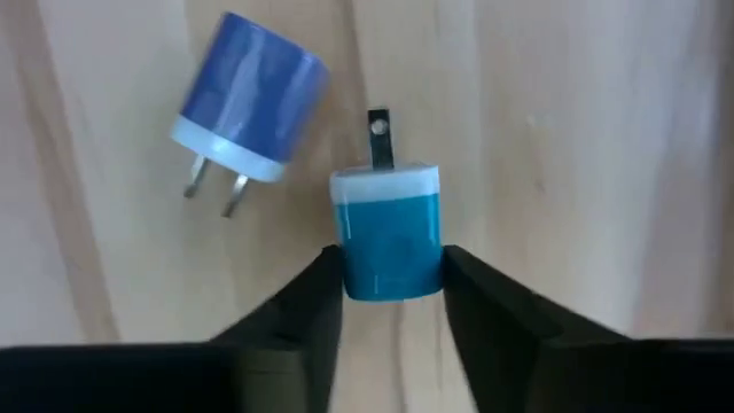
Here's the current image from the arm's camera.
please estimate depth for the teal charger
A. 0.170m B. 0.514m C. 0.098m D. 0.296m
C.
Do you know how wide the teal charger is?
A. 0.017m B. 0.027m
B.
